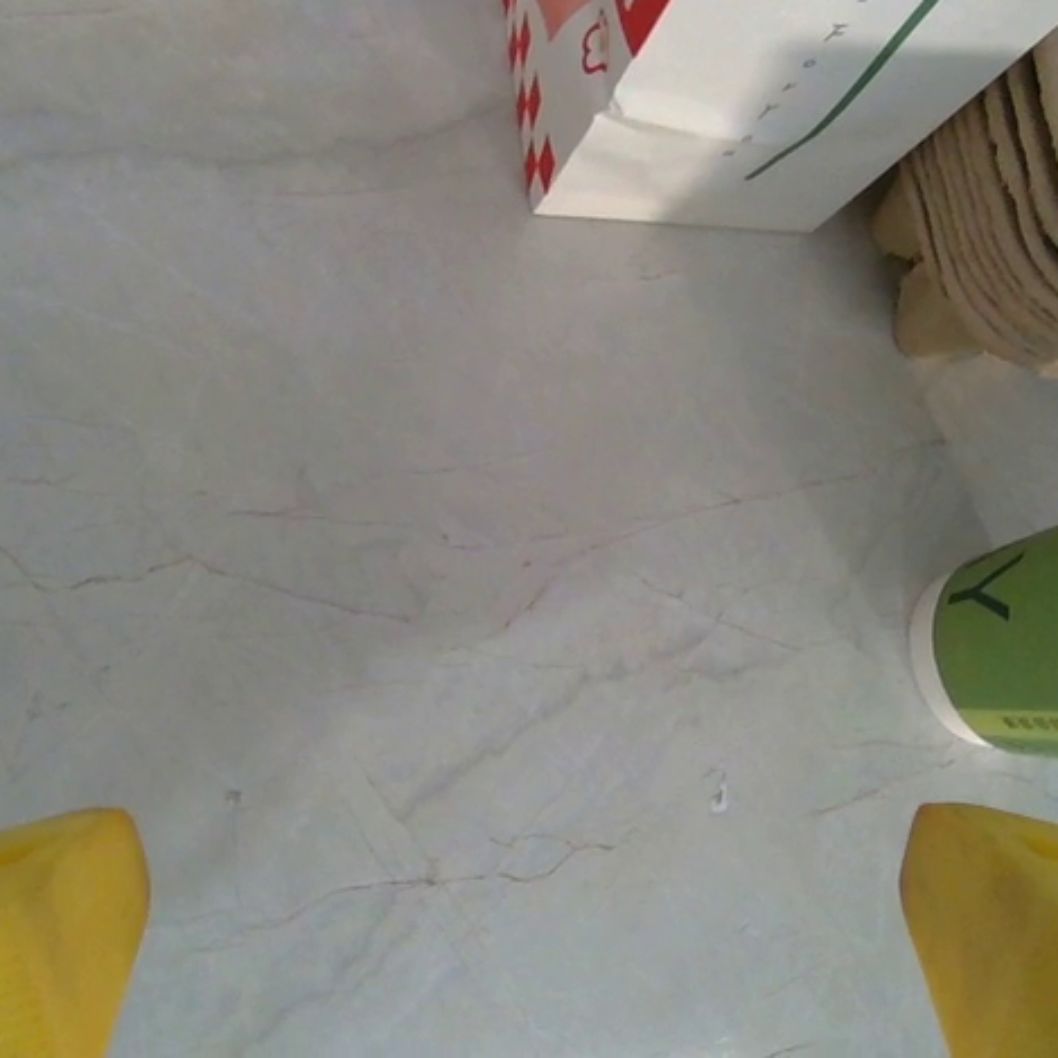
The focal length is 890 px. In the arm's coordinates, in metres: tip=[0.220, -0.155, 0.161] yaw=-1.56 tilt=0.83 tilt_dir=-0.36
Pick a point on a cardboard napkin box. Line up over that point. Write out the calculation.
Cardboard napkin box: at (720, 100)
Going straight down, the gripper lands at: (309, 823)
Gap right in the image ≈ 0.087 m
Gap up in the image ≈ 0.185 m
Image right, in the arm's axes = (cos(yaw), sin(yaw)) = (cos(-1.56), sin(-1.56)) = (0.011, -1.000)
Image up, in the arm's axes = (-sin(yaw), cos(yaw)) = (1.000, 0.011)
Move = gap right × image right + gap up × image up = 0.087 × (0.011, -1.000) + 0.185 × (1.000, 0.011) = (0.186, -0.085) m
New position = tip + move = (0.220, -0.155) + (0.186, -0.085) = (0.406, -0.240) m
Length of the move = √(0.186² + (-0.085)²) = 0.205 m
Lined up before moving (within 0.02 m)? 0.205 ≥ 0.02, so no
